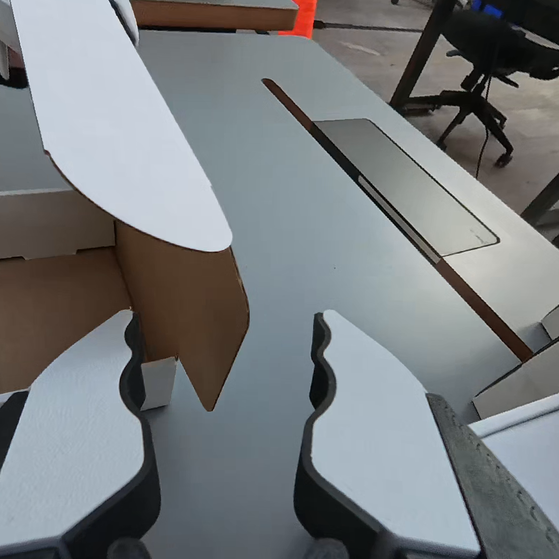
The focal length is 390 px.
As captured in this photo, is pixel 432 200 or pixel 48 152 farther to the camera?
pixel 432 200

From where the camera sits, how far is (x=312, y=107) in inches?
23.11

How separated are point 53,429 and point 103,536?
0.025 m

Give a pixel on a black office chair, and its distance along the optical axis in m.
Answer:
(492, 46), 2.131 m

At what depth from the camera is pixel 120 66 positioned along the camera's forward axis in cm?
16.7

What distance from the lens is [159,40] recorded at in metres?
0.613

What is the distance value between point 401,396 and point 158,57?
24.34 inches

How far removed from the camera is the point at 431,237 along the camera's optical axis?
443 mm

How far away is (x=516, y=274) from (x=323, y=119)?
30.6cm

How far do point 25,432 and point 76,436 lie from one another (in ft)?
0.035

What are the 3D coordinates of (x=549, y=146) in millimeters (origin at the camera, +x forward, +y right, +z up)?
(2788, 1606, 766)

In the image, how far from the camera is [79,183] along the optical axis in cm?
10.7

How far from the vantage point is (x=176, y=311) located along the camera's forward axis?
190 millimetres

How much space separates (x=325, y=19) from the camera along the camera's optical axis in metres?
3.564

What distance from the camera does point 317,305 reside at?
0.331m

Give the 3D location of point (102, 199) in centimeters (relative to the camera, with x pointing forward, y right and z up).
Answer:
(10.7, -5.0, 2.1)
